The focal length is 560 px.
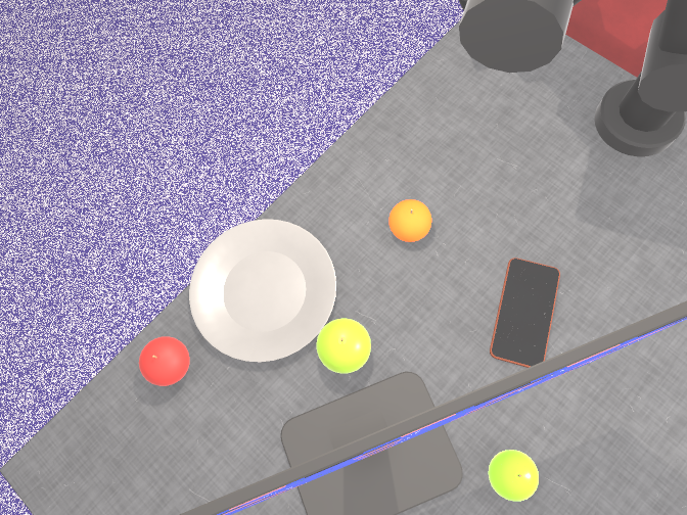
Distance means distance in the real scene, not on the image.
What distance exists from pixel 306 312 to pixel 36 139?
139.9 centimetres

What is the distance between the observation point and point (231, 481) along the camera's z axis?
782mm

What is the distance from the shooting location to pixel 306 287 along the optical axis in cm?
86.8

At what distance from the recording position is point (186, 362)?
0.804 metres

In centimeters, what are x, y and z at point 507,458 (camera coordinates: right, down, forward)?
(21.2, 26.0, 72.6)

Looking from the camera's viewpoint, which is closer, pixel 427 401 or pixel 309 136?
pixel 427 401

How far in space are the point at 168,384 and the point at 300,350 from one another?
19.6cm

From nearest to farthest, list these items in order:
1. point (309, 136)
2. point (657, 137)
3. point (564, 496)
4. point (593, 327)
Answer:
point (564, 496) < point (593, 327) < point (657, 137) < point (309, 136)

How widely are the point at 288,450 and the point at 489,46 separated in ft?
1.886

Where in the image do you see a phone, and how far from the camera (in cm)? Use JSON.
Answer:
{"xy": [524, 313], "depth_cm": 83.1}

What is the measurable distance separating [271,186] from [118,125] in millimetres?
561

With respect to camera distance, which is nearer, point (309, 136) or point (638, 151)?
point (638, 151)

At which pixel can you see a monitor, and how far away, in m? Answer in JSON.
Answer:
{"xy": [430, 452], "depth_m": 0.772}

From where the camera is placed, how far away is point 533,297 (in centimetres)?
83.8

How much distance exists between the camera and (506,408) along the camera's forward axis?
31.31 inches

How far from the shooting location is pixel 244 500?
32.6 cm

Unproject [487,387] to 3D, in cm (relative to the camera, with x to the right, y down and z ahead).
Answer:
(8.7, 7.9, 34.0)

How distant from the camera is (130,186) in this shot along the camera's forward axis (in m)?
1.704

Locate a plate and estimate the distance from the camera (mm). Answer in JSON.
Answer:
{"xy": [263, 290], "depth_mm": 871}

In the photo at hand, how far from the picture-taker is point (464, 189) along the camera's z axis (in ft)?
2.998
